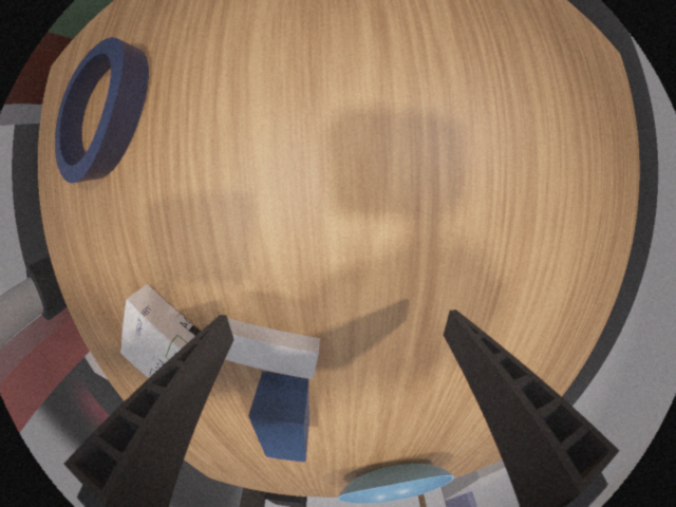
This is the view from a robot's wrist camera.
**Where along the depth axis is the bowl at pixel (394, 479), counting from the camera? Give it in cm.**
about 16.6 centimeters

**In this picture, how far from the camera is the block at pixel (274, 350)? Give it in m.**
about 0.114 meters

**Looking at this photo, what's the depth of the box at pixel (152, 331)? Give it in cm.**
about 10.0 centimeters

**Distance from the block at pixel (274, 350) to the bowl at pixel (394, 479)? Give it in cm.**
about 24.0 centimeters

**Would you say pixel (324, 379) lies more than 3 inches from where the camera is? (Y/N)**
Y

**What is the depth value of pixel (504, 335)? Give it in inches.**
about 5.2 inches

